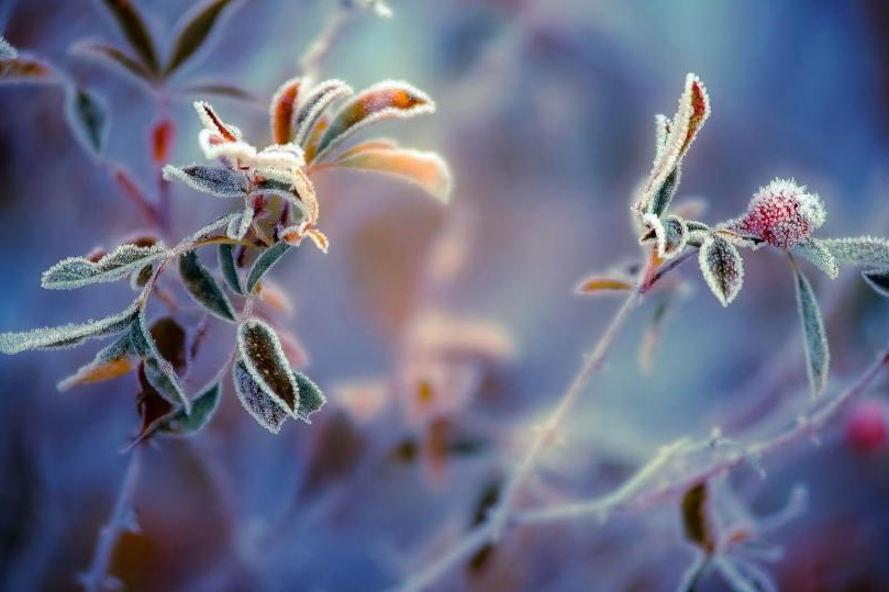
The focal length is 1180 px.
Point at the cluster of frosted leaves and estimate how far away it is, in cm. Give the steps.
Location: (670, 176)
Opposite edges: (655, 253), (690, 73)
Apparent size = √((690 − 655)² + (253 − 73)²) = 183 px
Physical size ≈ 2.6 cm
Depth = focal length × physical size ÷ apparent size = 1180 × 2.6 ÷ 183 = 16.8 cm
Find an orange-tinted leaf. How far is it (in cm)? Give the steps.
Location: (403, 167)
Opposite edges: (340, 156), (451, 179)
Apparent size = √((451 − 340)² + (179 − 156)²) = 113 px
Physical size ≈ 1.8 cm
Depth = focal length × physical size ÷ apparent size = 1180 × 1.8 ÷ 113 = 18.8 cm
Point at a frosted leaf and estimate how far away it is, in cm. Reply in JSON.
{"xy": [66, 333], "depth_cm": 16.9}
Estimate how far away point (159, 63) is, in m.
0.222
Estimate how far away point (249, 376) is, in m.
0.173
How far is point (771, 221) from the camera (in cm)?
17.0
